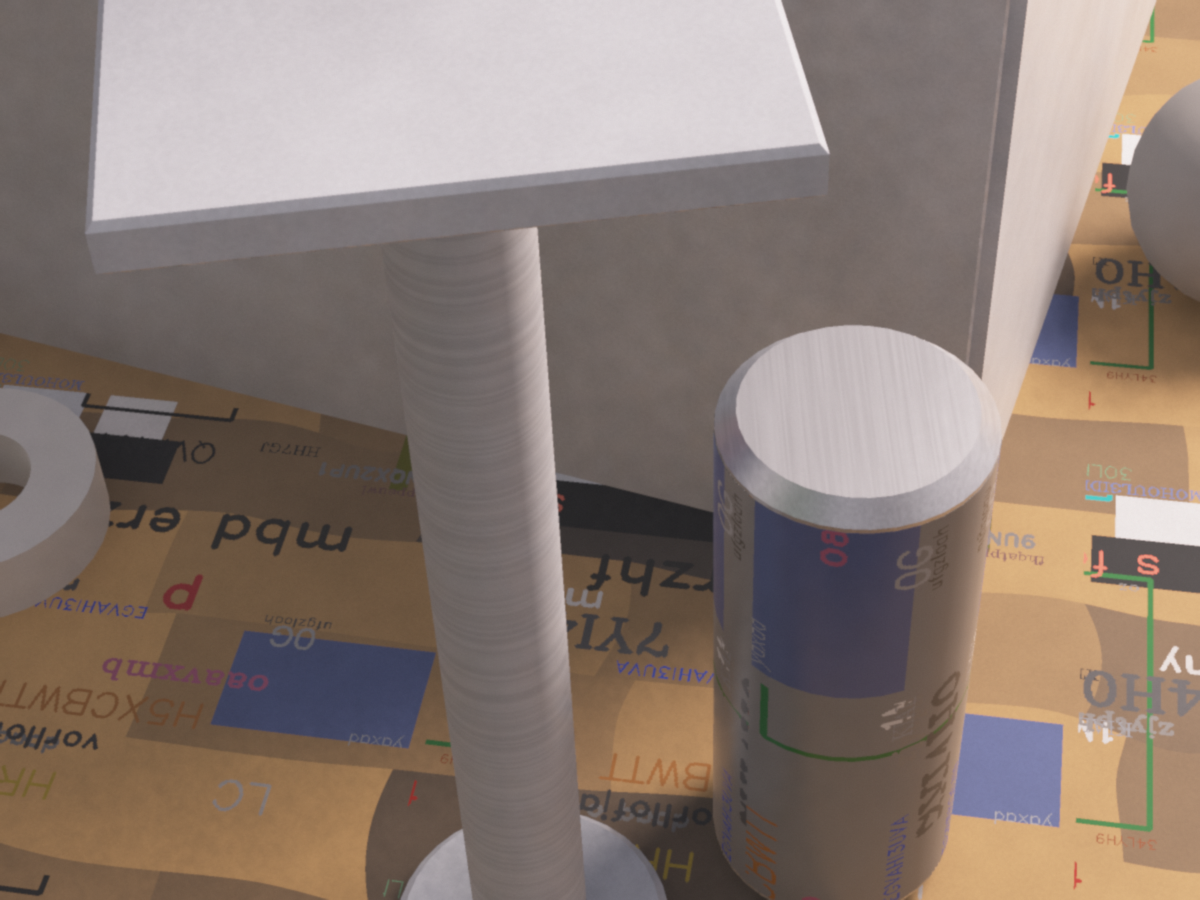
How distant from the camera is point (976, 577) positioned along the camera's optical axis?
42.2 centimetres

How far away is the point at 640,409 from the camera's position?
1.824 ft

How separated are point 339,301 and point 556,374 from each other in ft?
0.20

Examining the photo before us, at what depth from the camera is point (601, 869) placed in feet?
1.60

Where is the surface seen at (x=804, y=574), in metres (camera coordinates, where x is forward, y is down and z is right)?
(0.405, 0.023, 0.037)

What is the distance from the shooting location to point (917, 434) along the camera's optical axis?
0.40m

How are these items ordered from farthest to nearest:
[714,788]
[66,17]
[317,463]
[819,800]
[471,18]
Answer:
[317,463], [66,17], [714,788], [819,800], [471,18]

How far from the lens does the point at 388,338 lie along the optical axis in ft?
1.88

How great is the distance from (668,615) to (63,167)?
0.635 feet

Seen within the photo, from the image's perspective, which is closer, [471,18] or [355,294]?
[471,18]

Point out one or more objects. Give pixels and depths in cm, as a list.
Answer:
- can (845, 607): 40.8 cm

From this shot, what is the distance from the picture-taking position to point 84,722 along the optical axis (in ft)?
1.75

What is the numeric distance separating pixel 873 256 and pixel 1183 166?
5.16 inches

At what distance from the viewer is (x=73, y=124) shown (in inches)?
21.98

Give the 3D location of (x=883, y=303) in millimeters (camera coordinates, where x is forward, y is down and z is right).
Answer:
(502, -33, 64)

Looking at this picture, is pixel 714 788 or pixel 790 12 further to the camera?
pixel 714 788

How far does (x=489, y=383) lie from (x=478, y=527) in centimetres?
3.3

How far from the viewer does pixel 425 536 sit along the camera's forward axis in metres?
0.38
